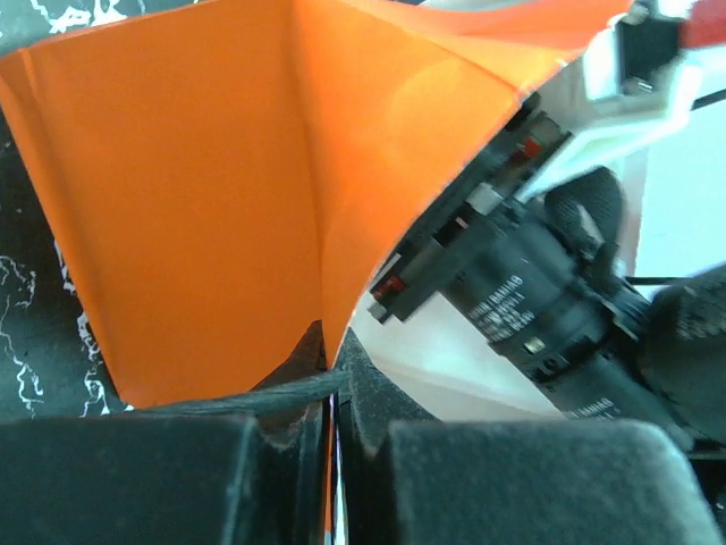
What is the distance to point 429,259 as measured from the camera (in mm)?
191

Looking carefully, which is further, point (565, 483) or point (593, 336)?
point (593, 336)

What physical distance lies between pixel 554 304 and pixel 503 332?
0.073 ft

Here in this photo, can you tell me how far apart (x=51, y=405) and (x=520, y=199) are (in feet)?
0.93

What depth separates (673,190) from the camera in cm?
57.9

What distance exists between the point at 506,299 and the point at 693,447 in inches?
3.29

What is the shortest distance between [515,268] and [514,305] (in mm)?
15

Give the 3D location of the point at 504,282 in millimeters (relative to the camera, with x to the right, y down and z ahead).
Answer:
(53, 4, 188)

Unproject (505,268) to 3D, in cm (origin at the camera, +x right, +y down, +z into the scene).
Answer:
(5.3, -0.1, 18.7)

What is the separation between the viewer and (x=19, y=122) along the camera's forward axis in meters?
0.23

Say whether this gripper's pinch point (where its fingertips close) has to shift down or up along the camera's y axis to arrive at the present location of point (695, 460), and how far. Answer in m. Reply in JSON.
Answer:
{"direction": "down", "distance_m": 0.051}

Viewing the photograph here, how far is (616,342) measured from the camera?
0.18 metres

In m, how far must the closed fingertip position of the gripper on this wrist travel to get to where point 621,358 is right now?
0.11

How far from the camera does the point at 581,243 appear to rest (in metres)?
0.19

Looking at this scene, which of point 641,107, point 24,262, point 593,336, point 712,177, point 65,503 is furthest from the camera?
point 712,177

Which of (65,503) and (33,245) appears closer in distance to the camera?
(65,503)

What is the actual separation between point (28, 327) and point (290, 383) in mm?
239

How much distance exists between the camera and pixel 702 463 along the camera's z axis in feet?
0.61

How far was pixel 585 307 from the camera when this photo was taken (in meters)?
0.18

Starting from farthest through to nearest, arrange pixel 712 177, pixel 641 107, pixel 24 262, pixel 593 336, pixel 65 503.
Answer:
pixel 712 177 → pixel 24 262 → pixel 593 336 → pixel 641 107 → pixel 65 503

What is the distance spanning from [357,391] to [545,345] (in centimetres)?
12.0

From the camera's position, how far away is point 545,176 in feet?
0.53

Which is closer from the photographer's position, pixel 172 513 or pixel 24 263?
pixel 172 513

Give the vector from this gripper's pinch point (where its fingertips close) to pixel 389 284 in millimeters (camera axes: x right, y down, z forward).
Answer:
(21, -14, 60)

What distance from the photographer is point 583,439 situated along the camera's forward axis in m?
0.03

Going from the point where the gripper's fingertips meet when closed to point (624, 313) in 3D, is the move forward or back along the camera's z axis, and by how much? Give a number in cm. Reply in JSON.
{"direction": "forward", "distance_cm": 3.0}

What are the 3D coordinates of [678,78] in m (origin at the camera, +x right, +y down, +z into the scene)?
(0.089, -0.054, 0.141)
